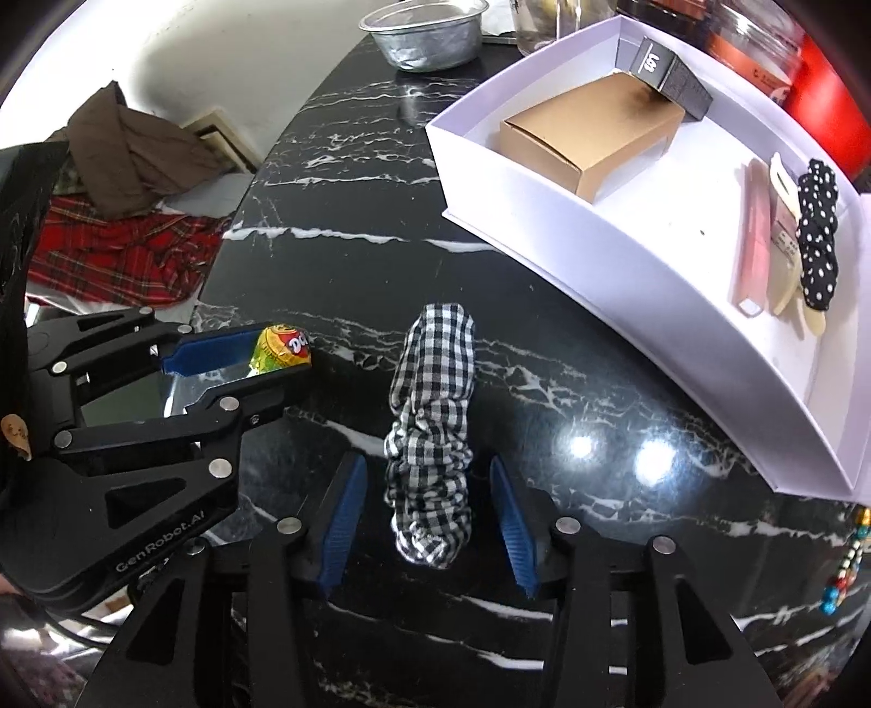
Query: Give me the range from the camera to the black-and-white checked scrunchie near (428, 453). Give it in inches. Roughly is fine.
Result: Approximately 4 in
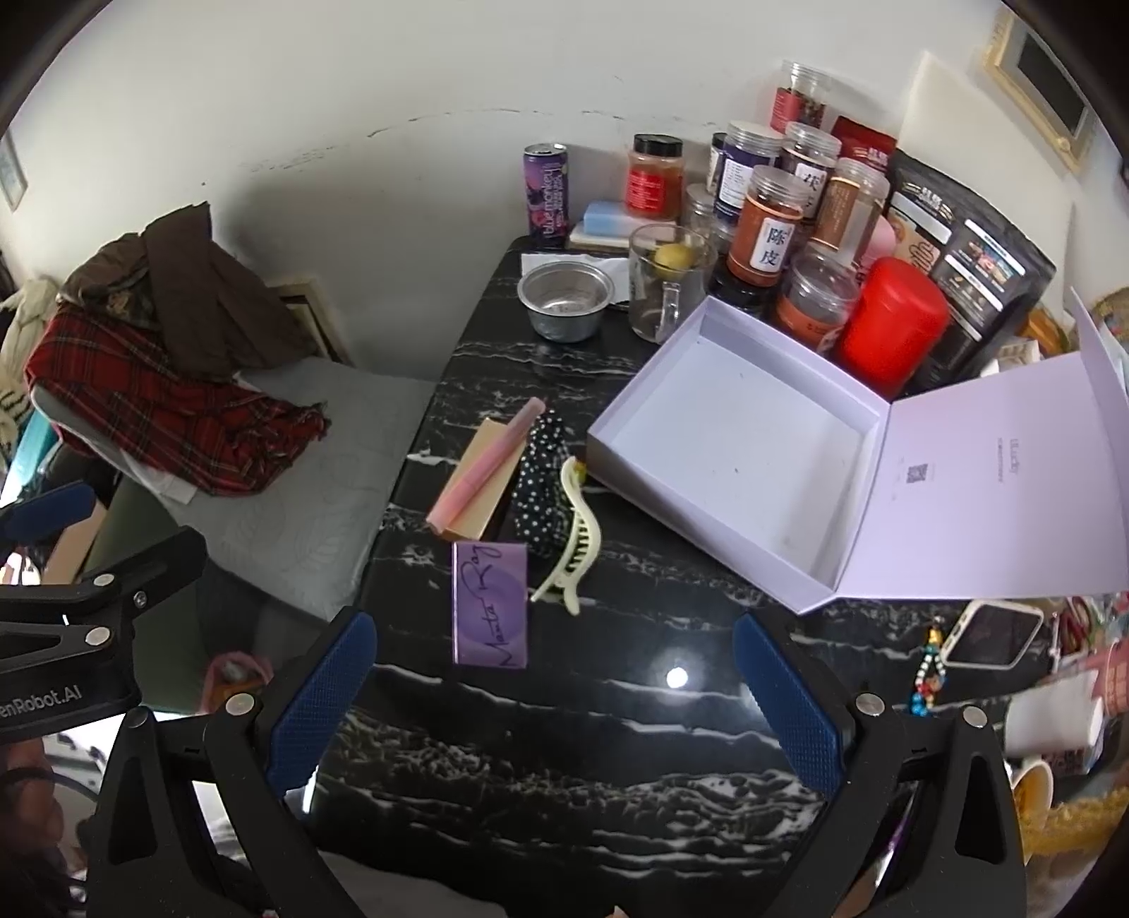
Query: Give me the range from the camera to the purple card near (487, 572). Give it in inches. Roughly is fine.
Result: Approximately 11 in
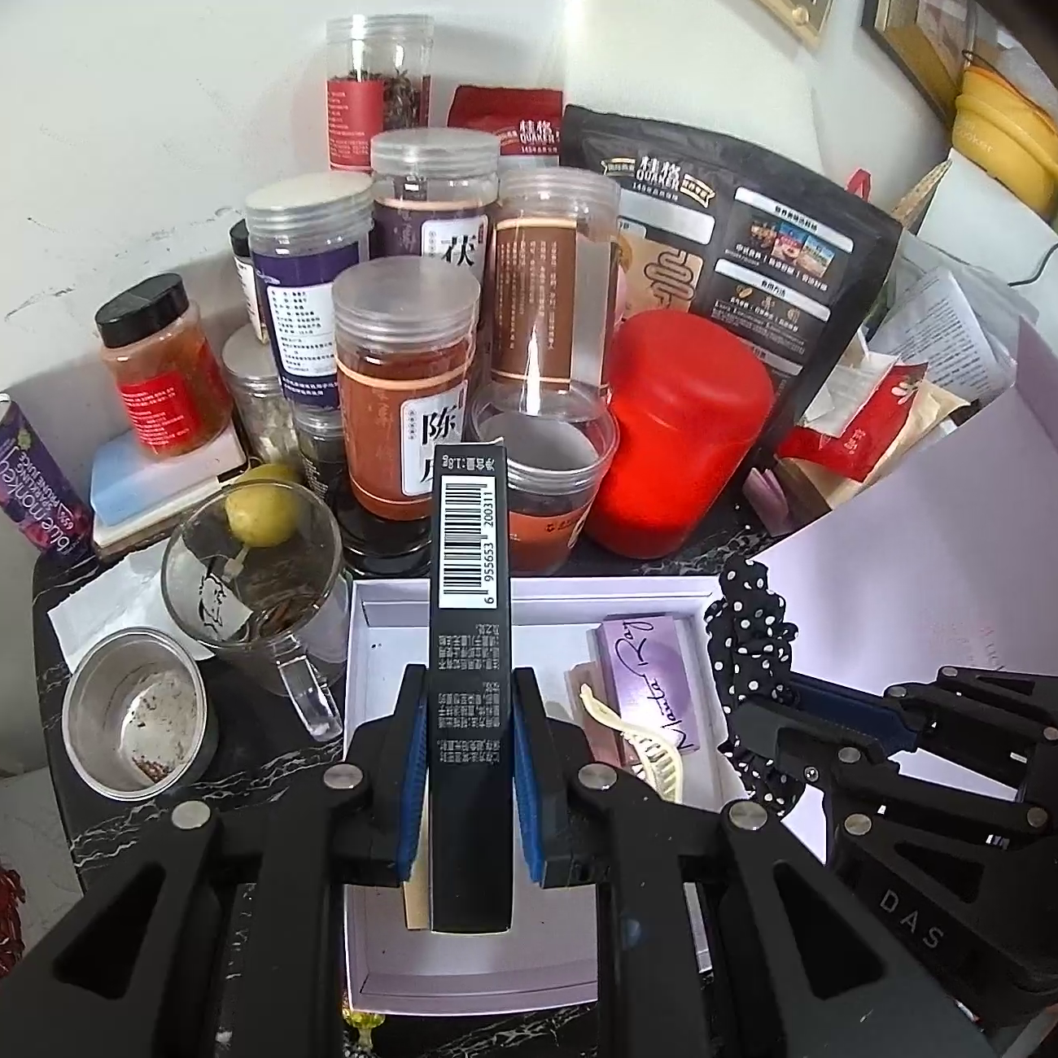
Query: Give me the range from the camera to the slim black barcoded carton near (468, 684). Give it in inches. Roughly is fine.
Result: Approximately 4 in
